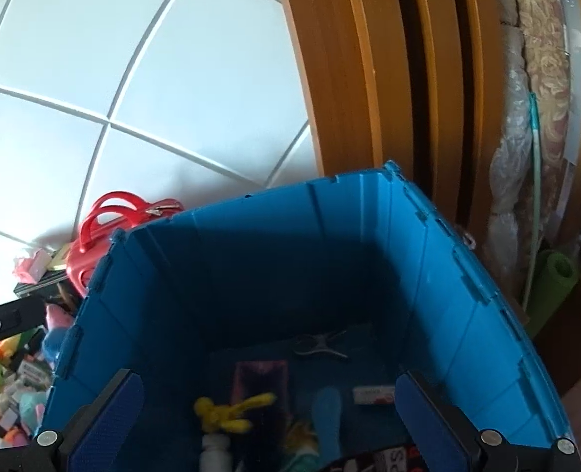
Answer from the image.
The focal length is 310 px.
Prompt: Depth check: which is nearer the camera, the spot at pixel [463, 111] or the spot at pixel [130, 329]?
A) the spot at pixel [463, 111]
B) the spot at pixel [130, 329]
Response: B) the spot at pixel [130, 329]

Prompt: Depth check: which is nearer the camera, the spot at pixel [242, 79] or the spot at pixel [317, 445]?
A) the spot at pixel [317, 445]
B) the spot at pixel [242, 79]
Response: A) the spot at pixel [317, 445]

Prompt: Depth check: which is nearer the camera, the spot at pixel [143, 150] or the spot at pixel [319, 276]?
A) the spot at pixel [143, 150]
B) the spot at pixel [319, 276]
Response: B) the spot at pixel [319, 276]

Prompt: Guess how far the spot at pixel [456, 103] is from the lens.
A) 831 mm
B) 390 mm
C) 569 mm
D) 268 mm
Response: C) 569 mm

